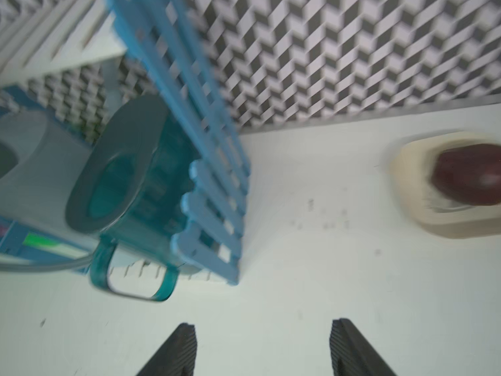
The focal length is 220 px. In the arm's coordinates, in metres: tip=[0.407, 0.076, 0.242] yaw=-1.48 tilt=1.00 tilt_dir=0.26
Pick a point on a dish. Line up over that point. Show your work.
Dish: at (463, 215)
Going straight down, the gripper lands at: (284, 332)
Gap right in the picture ≈ 0.249 m
Gap up in the picture ≈ 0.130 m
Picture right, in the arm's axes = (cos(yaw), sin(yaw)) = (cos(-1.48), sin(-1.48)) = (0.091, -0.996)
Picture up, in the arm's axes = (-sin(yaw), cos(yaw)) = (0.996, 0.091)
Move = gap right · picture right + gap up · picture up = 0.249 · (0.091, -0.996) + 0.130 · (0.996, 0.091) = (0.152, -0.236) m
Goal = tip + move = (0.407, 0.076) + (0.152, -0.236) = (0.559, -0.160) m
Distance to move = √(0.152² + (-0.236)²) = 0.281 m
Lined up before the move (within 0.02 m)? 0.281 ≥ 0.02, so no
